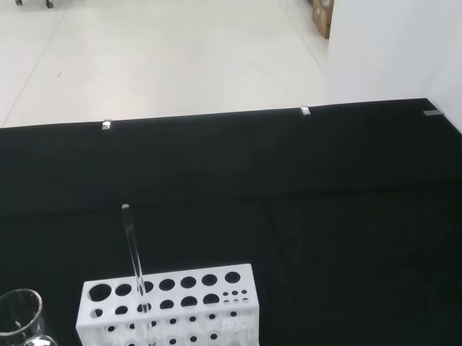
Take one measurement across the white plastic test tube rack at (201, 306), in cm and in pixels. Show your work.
Real size ~ 22.6 cm
Opposite edges: (80, 304), (258, 304)
Apparent size = 258 - 80 = 178 px
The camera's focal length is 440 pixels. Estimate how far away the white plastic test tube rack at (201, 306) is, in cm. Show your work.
Depth = focal length * real size / apparent size = 440 * 22.6 / 178 = 55.9 cm
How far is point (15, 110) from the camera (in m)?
2.660
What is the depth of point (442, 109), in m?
1.127
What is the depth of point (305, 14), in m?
3.982
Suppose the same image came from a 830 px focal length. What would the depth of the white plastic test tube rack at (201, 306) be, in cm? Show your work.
Depth = focal length * real size / apparent size = 830 * 22.6 / 178 = 105.4 cm
